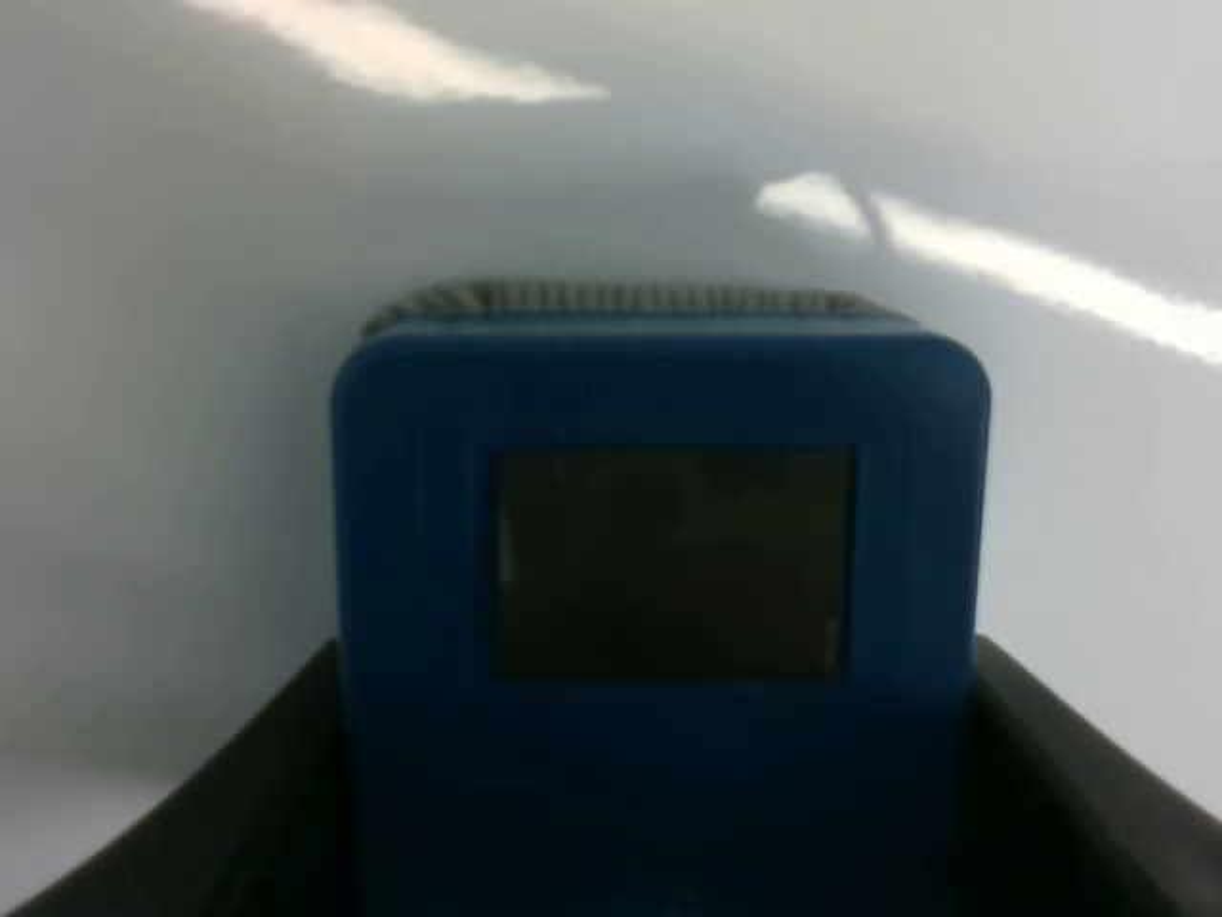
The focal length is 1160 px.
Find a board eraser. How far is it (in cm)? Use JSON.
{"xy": [659, 612], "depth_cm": 9.9}
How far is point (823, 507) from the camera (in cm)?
9.9
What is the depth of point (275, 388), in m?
0.13
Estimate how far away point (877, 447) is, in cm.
9.8
